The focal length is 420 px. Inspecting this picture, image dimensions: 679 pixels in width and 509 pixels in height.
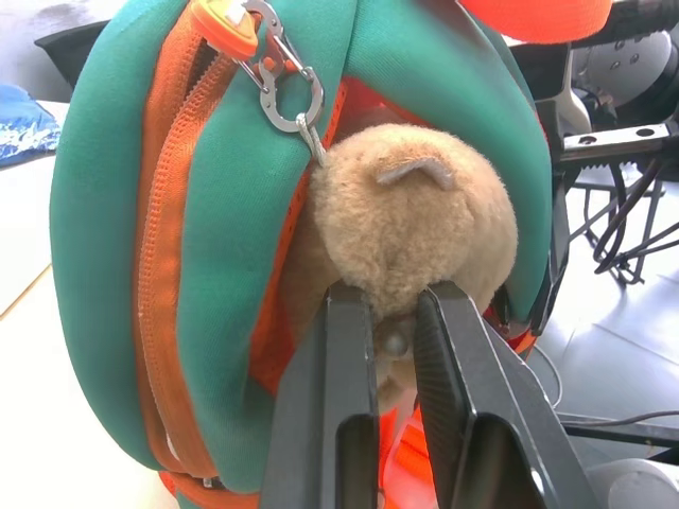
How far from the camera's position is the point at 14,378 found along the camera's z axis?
28.5 centimetres

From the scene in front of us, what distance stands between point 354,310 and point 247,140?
0.041 metres

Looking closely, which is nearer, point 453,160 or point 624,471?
point 453,160

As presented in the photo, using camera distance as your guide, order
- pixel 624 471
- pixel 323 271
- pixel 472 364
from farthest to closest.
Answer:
1. pixel 624 471
2. pixel 323 271
3. pixel 472 364

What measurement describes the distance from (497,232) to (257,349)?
2.36 inches

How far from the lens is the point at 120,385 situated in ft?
0.357

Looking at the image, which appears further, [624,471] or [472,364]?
[624,471]

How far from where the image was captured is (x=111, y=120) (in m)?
0.088

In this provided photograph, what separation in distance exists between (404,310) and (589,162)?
12.9 centimetres

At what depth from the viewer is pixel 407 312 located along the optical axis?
8.6 cm

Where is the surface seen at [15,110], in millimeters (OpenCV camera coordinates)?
(-402, -181, 512)

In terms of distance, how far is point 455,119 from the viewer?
10.1cm

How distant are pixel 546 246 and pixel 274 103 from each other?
10.0 cm

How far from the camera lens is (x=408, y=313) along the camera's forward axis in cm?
8.6

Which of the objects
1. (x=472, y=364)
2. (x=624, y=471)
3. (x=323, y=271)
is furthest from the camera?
(x=624, y=471)

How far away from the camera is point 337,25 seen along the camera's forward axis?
0.292 ft

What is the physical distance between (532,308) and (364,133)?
10.1 centimetres

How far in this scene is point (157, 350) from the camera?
0.095 metres

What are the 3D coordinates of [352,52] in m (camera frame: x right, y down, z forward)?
(0.003, -0.045, 0.091)

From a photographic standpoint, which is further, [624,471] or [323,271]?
[624,471]

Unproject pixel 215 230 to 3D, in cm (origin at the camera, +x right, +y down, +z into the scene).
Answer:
(-2.5, -0.5, 8.4)

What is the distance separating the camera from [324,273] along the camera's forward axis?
0.296ft

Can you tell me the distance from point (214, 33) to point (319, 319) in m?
0.057
